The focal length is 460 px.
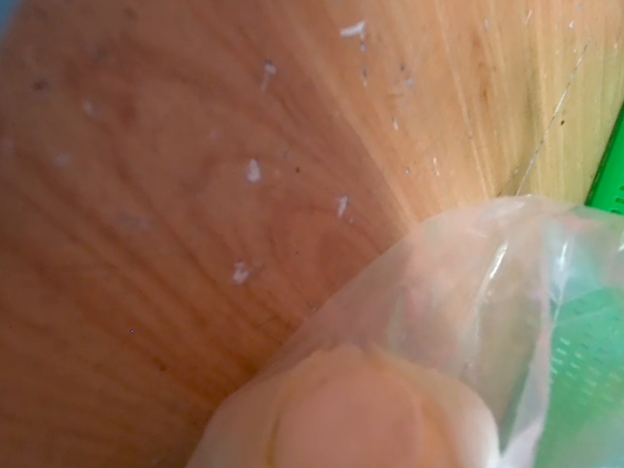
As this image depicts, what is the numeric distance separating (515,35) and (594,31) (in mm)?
84

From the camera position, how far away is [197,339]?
8.3cm

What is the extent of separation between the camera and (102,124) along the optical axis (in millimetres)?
61

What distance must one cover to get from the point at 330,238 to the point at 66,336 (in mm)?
53

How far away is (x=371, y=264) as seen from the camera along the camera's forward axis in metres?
0.118

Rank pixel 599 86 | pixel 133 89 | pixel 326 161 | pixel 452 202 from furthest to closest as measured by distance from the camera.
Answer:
pixel 599 86 → pixel 452 202 → pixel 326 161 → pixel 133 89

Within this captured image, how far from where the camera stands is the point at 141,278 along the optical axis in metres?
0.071

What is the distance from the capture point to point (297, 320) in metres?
0.103

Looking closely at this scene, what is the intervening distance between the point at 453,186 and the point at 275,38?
81 mm

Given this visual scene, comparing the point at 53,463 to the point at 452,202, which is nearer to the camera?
the point at 53,463

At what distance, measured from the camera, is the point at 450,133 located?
0.126 meters

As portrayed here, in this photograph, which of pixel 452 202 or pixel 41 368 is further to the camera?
pixel 452 202

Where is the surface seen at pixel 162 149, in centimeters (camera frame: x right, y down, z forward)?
(-2.0, -1.1, 6.7)

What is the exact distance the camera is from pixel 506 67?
5.46 inches

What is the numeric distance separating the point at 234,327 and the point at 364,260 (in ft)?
0.131

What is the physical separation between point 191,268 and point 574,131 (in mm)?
213

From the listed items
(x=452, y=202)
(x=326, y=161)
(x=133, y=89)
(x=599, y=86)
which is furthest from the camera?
(x=599, y=86)

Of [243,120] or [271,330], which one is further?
[271,330]

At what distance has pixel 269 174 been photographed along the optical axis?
8.3 cm

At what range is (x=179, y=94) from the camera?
0.067 meters

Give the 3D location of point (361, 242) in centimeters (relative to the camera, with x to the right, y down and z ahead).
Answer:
(1.3, 0.2, 11.1)

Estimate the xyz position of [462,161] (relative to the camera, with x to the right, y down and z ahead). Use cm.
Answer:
(4.6, -2.0, 13.8)
